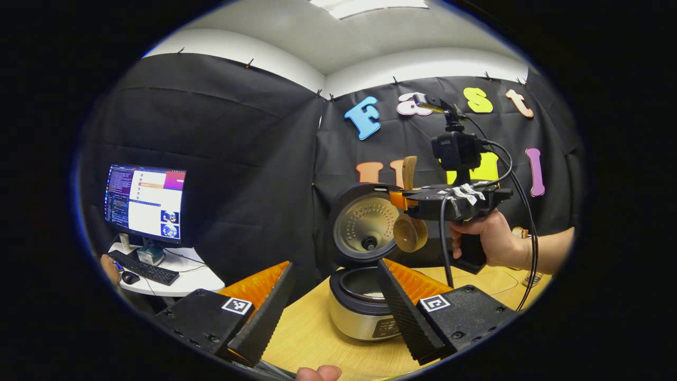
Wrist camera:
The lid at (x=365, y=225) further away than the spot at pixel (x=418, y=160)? no
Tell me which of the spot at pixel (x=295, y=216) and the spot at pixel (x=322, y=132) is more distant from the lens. spot at pixel (x=322, y=132)
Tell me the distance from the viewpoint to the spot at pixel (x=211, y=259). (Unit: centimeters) 60.3
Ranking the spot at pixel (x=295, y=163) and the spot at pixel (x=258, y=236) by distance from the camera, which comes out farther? spot at pixel (x=295, y=163)
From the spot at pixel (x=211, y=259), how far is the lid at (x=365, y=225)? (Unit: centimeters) 78.3
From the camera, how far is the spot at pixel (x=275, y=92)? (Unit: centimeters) 84.4
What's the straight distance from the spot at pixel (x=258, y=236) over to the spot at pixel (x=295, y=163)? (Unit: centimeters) 54.5
